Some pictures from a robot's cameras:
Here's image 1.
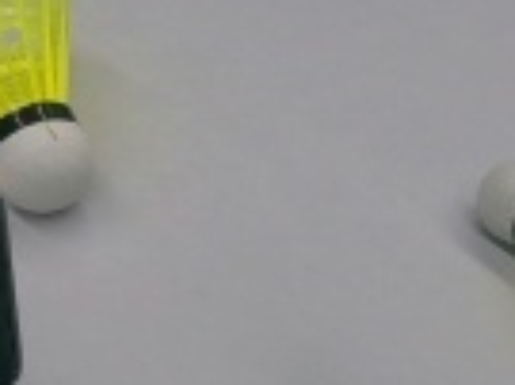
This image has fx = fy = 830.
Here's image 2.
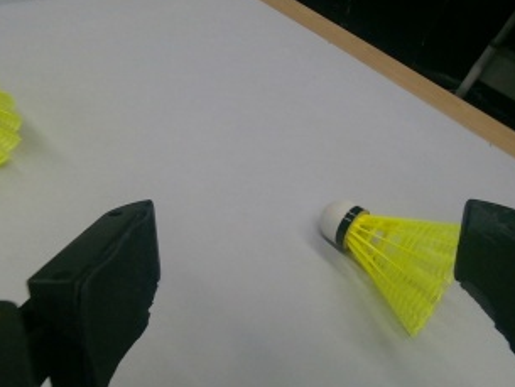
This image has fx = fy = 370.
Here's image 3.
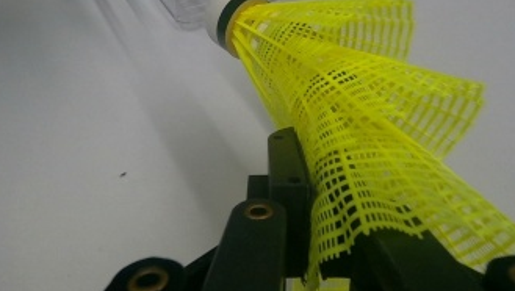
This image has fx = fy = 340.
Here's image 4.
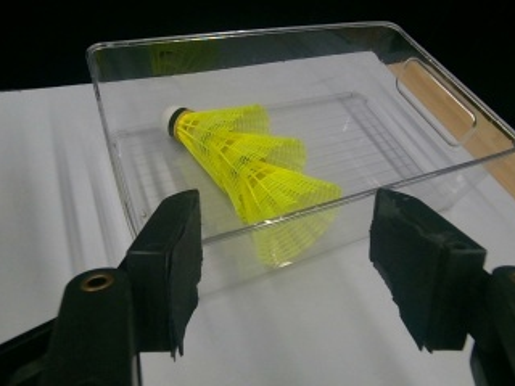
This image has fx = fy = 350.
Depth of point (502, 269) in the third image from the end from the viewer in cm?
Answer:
Roughly 7.8 cm
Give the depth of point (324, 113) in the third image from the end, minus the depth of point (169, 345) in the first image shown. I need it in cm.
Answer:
10.7 cm
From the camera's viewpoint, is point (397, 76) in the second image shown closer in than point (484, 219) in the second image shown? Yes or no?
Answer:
No
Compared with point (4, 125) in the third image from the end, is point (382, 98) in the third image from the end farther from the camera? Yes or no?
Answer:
Yes
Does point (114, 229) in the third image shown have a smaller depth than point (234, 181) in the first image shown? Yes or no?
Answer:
Yes
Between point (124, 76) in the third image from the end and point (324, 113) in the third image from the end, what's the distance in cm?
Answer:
Roughly 16.4 cm
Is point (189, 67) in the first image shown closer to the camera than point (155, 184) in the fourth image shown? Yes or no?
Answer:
No
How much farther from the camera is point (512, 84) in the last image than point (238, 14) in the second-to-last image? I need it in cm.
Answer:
108.5 cm
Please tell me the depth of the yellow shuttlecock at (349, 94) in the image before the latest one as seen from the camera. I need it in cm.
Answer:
Roughly 9.2 cm
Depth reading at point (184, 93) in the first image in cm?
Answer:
Roughly 28.5 cm
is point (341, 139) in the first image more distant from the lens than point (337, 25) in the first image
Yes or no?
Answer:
No
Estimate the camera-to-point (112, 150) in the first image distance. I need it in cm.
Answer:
Roughly 25.5 cm
